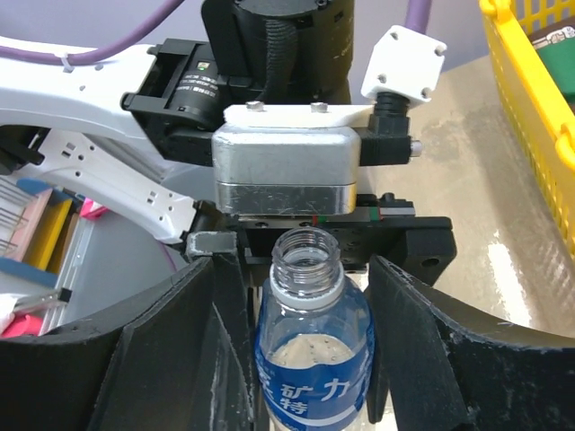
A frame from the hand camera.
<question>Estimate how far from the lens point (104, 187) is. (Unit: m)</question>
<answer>Maybe 0.41 m.</answer>
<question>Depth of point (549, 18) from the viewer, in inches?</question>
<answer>Roughly 16 in.</answer>
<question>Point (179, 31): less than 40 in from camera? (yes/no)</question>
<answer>yes</answer>
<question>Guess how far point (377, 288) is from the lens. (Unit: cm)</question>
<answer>Roughly 13 cm from the viewpoint.</answer>
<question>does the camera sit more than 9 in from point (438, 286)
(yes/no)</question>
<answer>yes</answer>
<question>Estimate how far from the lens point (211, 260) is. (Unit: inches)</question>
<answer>6 in.</answer>
